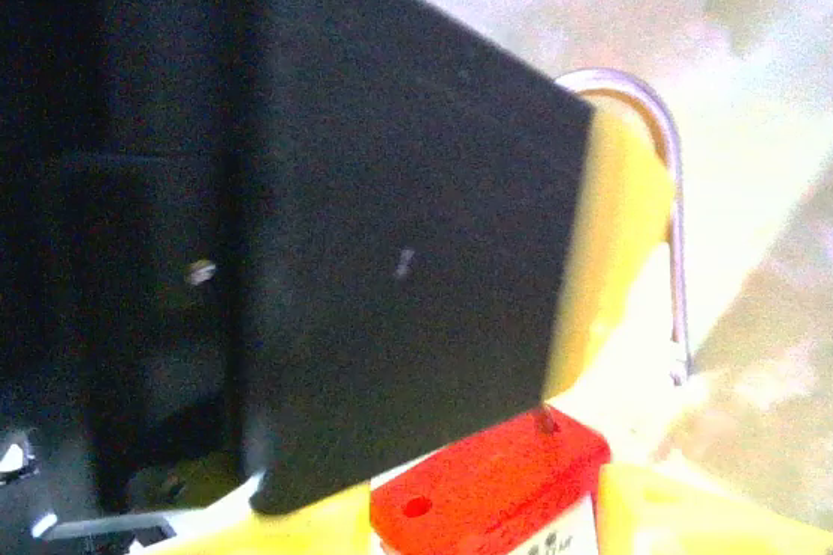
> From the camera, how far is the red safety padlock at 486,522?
7.9cm
